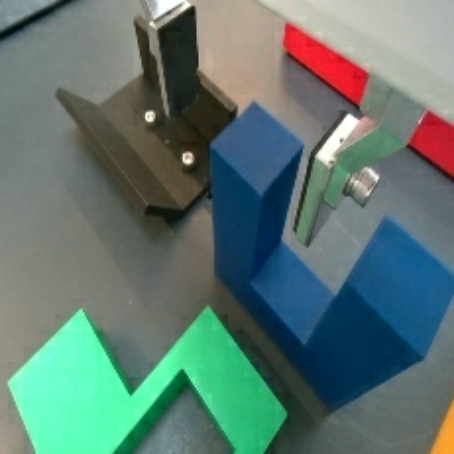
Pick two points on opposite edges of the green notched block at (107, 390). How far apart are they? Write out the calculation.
True size ~ 13.5 cm
Opposite edges: (10, 390), (268, 390)
Size in the image = 268 - 10 = 258 px
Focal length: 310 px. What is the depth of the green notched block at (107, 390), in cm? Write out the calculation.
Distance from the camera = focal length * true size / size in the image = 310 * 13.5 / 258 = 16.2 cm
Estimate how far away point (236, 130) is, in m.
0.139
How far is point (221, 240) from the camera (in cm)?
18.0
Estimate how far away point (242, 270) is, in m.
0.178
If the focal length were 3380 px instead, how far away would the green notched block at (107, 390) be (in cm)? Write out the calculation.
Distance from the camera = focal length * true size / size in the image = 3380 * 13.5 / 258 = 176.9 cm
